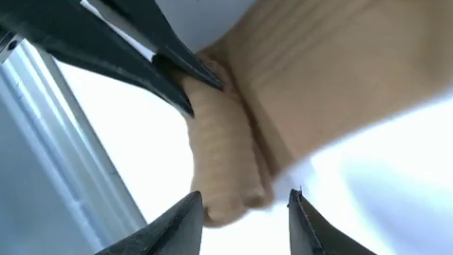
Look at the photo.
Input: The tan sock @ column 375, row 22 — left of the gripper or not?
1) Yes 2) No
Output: 2) No
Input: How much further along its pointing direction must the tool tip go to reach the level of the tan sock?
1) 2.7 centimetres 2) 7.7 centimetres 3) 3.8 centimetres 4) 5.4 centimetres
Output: 4) 5.4 centimetres
